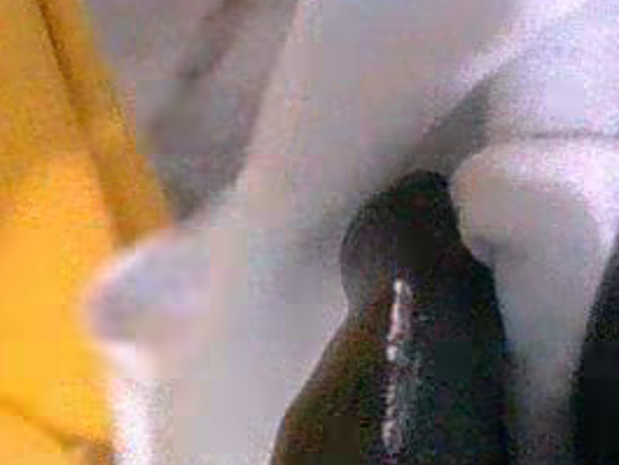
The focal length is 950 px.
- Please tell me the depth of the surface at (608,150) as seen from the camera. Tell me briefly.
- 7.1 cm from the camera.
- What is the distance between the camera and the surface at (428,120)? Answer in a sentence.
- The surface at (428,120) sits about 8.0 cm away.
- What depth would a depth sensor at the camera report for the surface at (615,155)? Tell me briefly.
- 7.1 cm.
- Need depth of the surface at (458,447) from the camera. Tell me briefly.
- 6.1 cm, roughly.
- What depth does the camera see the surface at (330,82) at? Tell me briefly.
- 8.2 cm from the camera.
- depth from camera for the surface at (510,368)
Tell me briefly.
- 6.9 cm, roughly.
